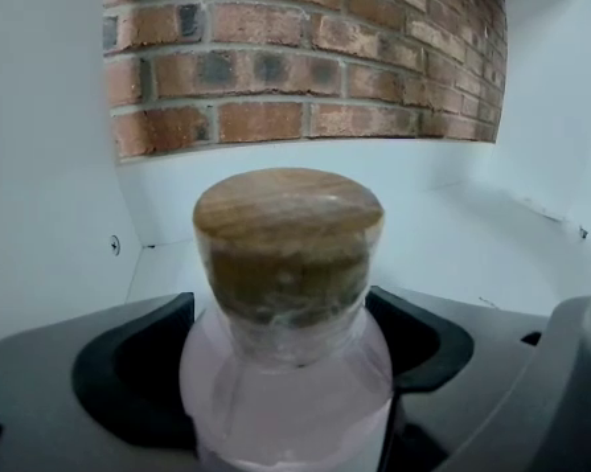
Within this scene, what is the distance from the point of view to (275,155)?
173mm

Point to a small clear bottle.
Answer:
(284, 392)

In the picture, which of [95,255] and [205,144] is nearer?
[95,255]

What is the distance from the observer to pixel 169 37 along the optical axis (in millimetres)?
118

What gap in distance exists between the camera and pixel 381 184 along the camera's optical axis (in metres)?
0.246

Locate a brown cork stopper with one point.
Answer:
(287, 233)

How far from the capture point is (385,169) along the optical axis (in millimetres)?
237

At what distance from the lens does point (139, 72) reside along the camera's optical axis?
4.97 inches

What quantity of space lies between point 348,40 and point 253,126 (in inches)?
7.06

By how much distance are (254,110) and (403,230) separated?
0.730 feet

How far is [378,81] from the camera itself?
23.6 centimetres

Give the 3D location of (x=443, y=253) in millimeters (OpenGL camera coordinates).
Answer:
(152, -23, -186)

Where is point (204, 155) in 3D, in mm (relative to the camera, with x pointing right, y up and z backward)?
(-77, 66, -147)

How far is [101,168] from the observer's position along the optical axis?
9.5 centimetres

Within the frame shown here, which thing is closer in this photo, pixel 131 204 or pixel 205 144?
pixel 131 204

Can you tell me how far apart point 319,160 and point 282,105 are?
0.307ft

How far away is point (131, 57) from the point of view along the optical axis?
11.3cm

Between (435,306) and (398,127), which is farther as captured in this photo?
(398,127)

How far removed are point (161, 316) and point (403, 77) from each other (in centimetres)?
41.3
